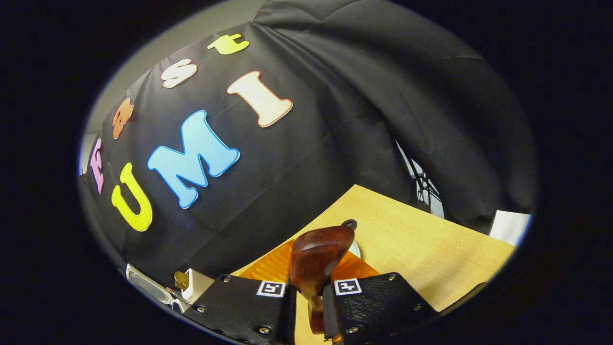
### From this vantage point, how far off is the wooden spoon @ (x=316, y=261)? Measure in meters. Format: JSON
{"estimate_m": 0.061}

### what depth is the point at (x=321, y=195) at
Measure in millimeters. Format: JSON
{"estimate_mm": 647}

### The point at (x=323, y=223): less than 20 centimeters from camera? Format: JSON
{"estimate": false}

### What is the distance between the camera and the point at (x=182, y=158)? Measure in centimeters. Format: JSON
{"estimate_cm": 46.5}

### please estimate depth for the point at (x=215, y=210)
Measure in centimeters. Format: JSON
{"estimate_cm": 52.8}

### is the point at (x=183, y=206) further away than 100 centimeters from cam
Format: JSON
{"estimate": false}

